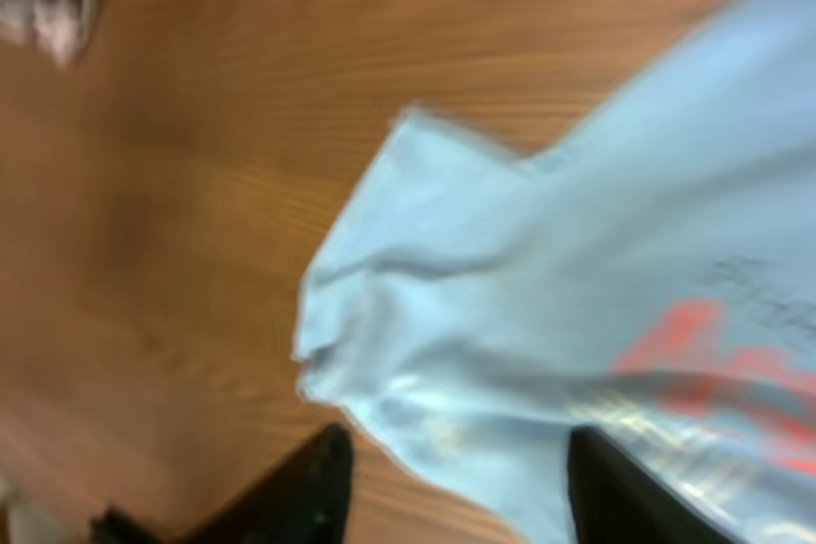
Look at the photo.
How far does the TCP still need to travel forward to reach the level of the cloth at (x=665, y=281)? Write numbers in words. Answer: Fifteen centimetres.
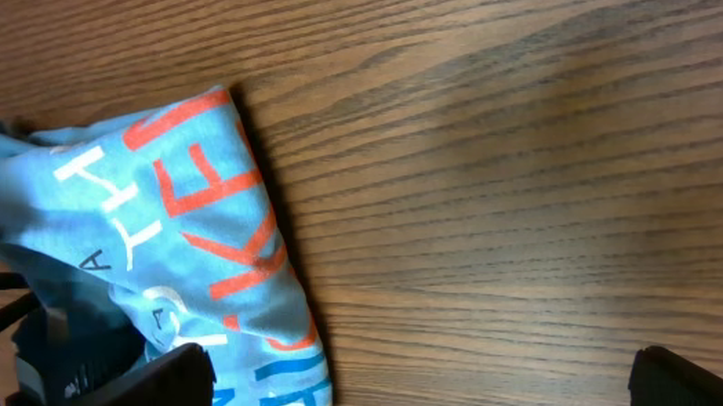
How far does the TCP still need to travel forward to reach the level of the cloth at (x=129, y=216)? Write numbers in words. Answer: Thirteen centimetres.
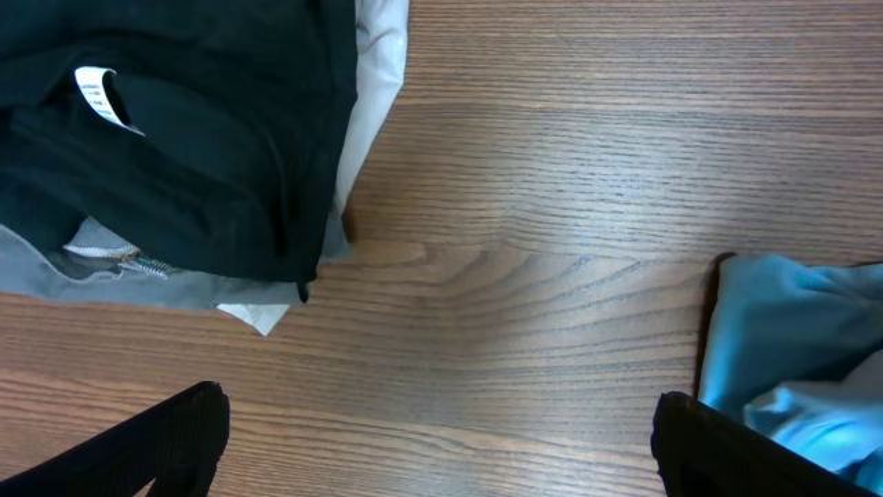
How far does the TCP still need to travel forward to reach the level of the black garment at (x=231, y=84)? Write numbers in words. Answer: Thirteen centimetres.
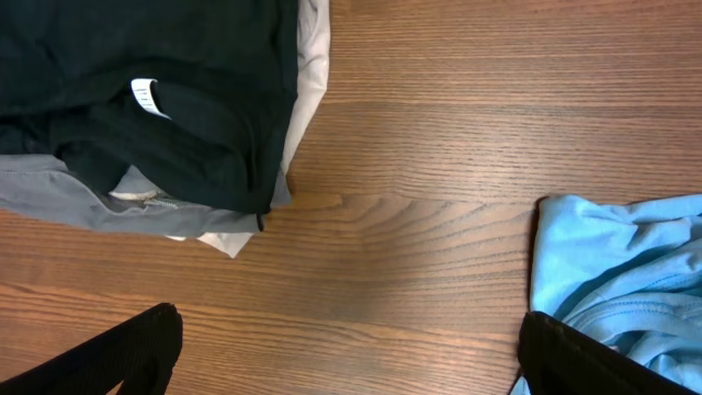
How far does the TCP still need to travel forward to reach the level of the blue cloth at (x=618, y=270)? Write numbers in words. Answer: Seventeen centimetres.
